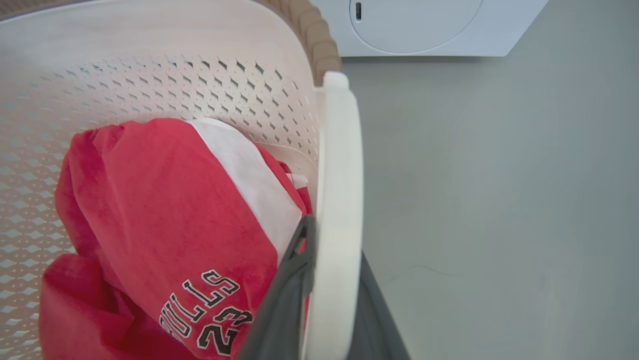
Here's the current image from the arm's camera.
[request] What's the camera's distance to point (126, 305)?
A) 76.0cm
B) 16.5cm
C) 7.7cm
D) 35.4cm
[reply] B) 16.5cm
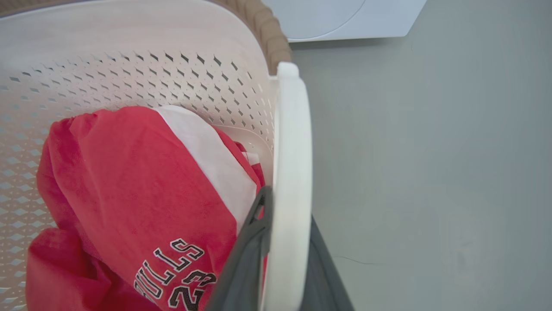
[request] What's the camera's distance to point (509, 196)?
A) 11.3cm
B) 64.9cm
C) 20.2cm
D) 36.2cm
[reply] C) 20.2cm
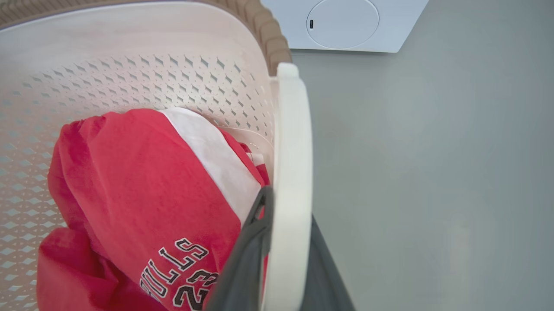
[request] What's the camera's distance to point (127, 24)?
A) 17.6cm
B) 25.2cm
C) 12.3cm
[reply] C) 12.3cm
